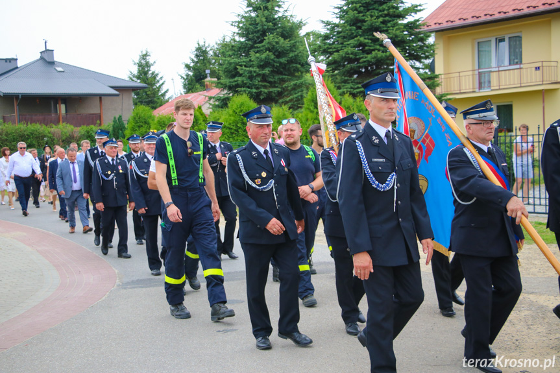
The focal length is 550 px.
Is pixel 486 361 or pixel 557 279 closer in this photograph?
pixel 486 361

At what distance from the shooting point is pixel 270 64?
28125 millimetres

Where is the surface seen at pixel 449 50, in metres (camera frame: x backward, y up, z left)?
(-28.03, 6.91, -8.63)

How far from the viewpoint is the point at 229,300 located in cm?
718

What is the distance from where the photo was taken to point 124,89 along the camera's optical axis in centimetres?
5212

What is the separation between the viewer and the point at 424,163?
5836mm

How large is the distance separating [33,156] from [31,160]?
2404mm

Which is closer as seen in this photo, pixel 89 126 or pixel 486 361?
pixel 486 361

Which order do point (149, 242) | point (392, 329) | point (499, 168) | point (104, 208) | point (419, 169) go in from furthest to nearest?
1. point (104, 208)
2. point (149, 242)
3. point (419, 169)
4. point (499, 168)
5. point (392, 329)

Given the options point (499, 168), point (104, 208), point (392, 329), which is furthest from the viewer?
point (104, 208)

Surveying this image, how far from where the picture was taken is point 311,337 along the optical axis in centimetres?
548

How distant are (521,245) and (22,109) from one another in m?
48.9

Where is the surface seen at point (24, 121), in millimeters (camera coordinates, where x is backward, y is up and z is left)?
(-41875, 4942, 19422)

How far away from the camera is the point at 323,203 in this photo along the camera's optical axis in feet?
26.6

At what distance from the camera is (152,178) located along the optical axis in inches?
272

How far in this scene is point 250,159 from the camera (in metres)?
5.37

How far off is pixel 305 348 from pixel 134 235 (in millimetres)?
8829

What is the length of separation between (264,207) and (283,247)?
0.43 m

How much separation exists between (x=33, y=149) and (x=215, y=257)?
55.6 ft

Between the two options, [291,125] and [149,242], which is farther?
[149,242]

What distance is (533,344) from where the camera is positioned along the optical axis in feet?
16.4

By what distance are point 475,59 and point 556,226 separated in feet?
80.5

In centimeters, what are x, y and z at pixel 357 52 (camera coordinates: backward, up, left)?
(-2392, 584, -336)
